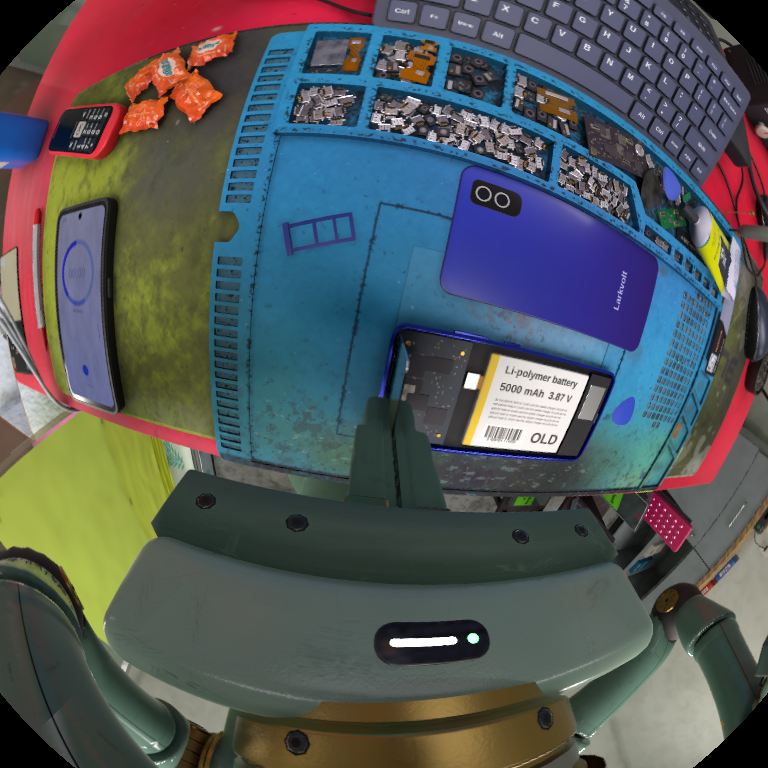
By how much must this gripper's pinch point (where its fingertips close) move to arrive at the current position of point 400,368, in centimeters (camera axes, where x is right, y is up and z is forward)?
(0.6, 2.2, -2.9)

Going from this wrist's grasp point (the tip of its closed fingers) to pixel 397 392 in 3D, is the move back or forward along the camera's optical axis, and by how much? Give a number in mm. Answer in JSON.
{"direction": "back", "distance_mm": 31}

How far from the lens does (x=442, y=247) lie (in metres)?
0.142

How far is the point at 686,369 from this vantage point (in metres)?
0.173

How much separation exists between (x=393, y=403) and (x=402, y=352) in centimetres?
2.2

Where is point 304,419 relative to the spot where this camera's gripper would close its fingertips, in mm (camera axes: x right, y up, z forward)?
(-51, -6, 28)

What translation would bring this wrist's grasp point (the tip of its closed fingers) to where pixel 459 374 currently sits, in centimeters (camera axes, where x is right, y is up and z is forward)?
(4.2, 2.1, 1.4)

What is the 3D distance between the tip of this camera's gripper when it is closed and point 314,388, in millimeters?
49

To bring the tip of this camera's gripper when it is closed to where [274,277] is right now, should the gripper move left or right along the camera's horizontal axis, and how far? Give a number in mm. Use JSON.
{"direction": "left", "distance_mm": 60}

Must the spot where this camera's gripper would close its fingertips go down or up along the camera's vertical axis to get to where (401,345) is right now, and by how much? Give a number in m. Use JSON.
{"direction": "up", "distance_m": 0.033}

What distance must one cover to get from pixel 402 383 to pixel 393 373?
34 millimetres

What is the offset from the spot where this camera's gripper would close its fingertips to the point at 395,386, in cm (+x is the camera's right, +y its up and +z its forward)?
(0.4, 1.5, -2.2)

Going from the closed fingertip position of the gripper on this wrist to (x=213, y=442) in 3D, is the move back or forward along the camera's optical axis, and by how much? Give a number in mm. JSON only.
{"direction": "forward", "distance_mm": 43}

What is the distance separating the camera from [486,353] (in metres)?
0.163

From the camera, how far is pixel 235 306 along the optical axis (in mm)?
150

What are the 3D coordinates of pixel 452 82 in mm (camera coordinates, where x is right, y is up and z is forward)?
(38, 165, 99)

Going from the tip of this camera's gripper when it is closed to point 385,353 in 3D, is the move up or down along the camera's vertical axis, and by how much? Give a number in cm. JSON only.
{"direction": "up", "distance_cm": 3.3}

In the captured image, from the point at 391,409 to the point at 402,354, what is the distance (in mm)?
25

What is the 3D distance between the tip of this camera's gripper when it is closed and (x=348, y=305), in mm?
61

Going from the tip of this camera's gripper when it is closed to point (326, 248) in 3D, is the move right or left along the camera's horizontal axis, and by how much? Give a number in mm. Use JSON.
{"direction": "left", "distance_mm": 31}
